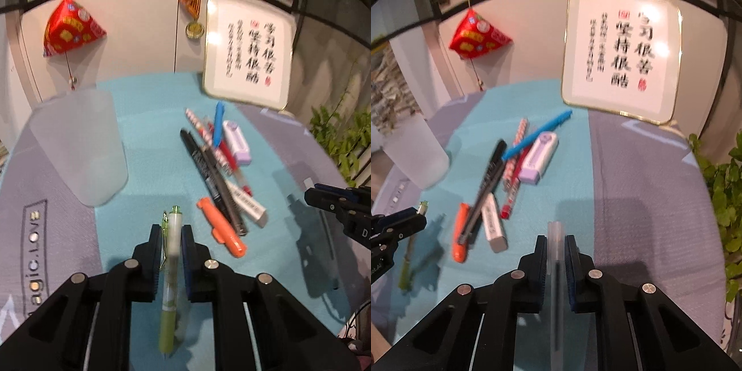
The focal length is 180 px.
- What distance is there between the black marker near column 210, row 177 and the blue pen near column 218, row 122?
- 93mm
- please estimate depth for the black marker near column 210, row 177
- 187mm
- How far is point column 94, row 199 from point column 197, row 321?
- 146mm
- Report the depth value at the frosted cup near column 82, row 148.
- 105mm
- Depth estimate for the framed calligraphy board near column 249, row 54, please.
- 257mm
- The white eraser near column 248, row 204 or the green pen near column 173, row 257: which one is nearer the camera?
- the green pen
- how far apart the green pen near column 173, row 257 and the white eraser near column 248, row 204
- 95mm
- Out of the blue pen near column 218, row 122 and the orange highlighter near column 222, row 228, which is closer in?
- the orange highlighter
